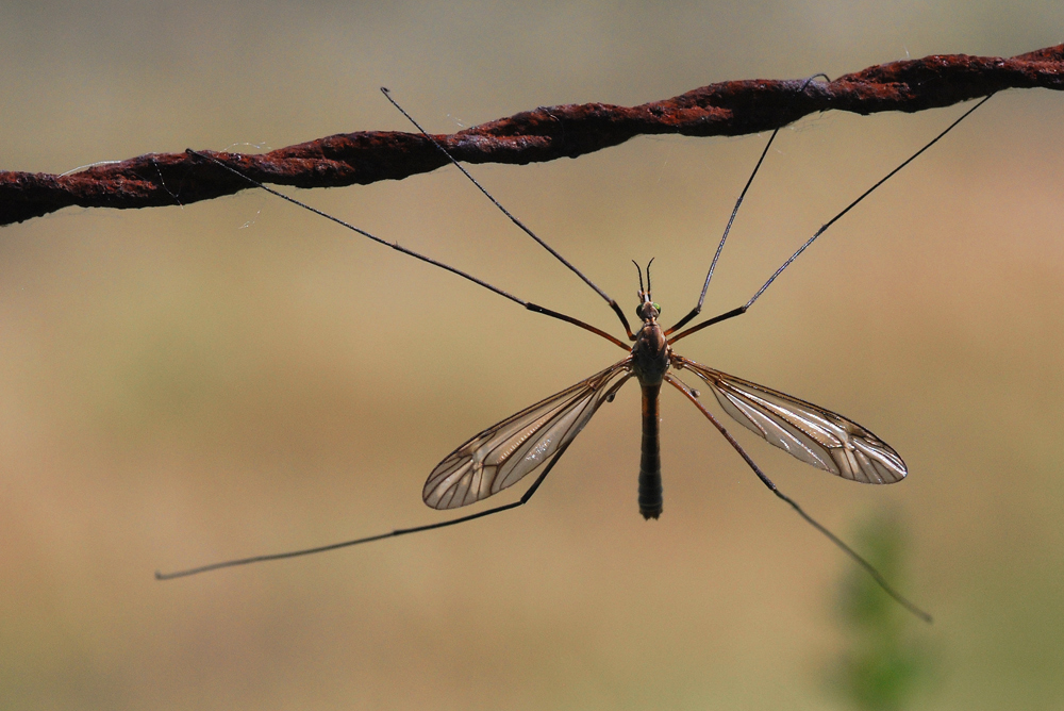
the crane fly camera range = 68 mm
